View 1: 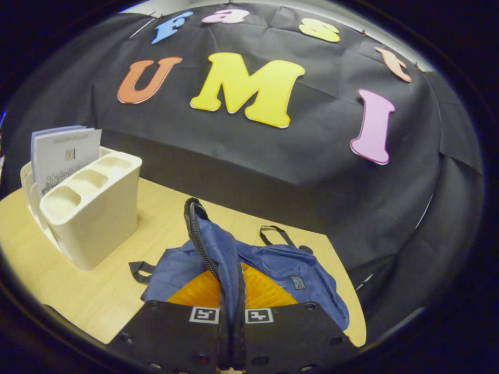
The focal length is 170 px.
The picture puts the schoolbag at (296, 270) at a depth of 316 millimeters.
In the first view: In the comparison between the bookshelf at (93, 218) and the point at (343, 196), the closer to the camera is the bookshelf at (93, 218).
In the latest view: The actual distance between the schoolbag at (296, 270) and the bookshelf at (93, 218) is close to 408 millimeters.
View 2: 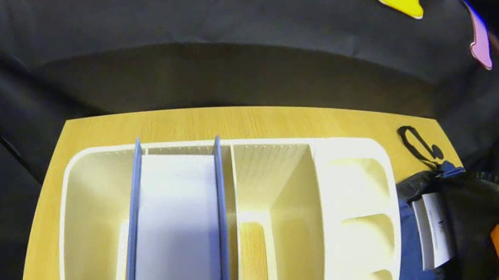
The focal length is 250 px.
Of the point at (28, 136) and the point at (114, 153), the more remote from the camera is the point at (28, 136).
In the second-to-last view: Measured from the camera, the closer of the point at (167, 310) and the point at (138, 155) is the point at (167, 310).
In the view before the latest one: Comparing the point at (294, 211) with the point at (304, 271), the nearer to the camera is the point at (304, 271).
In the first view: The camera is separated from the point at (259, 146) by 556 millimeters.
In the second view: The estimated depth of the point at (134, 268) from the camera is 87 millimeters.
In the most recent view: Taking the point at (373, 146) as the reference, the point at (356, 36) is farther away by 177 millimeters.
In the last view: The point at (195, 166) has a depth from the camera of 132 millimeters.
